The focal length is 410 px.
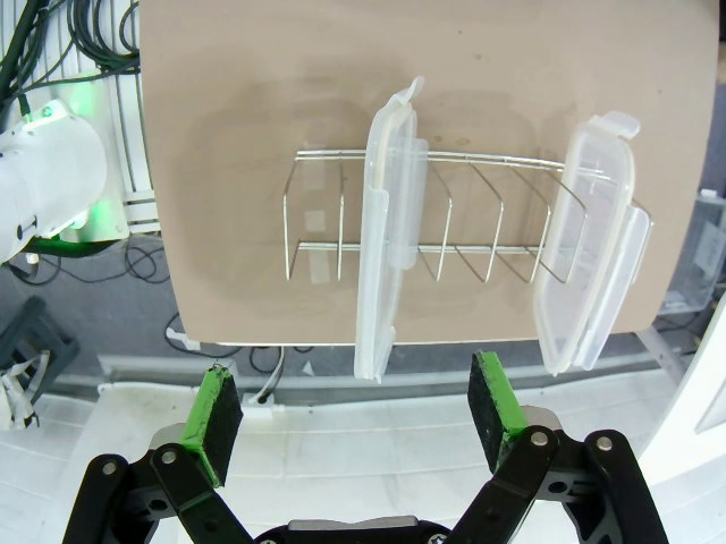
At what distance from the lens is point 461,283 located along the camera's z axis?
41.6 centimetres

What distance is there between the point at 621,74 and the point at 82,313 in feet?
6.30

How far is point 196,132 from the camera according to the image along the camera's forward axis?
32.6cm

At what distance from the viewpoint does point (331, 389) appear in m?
1.70

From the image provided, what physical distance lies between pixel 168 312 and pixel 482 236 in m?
1.44

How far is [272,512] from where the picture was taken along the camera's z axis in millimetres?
1222

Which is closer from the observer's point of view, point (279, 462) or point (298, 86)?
point (298, 86)

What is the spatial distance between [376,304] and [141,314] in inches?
61.90

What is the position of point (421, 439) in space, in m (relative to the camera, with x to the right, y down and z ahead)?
(0.223, 0.611, 1.511)

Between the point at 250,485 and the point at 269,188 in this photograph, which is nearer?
the point at 269,188

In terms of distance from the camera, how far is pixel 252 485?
4.303 feet

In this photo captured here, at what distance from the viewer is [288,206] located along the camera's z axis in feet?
1.20

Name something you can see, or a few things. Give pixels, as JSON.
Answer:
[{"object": "wire rack", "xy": [454, 243]}]

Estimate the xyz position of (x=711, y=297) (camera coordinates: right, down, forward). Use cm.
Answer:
(175.5, 7.9, 154.0)

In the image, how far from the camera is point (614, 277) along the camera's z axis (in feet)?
0.75

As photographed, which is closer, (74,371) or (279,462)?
(279,462)

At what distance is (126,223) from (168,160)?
22.6cm

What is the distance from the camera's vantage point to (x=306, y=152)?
1.120 feet
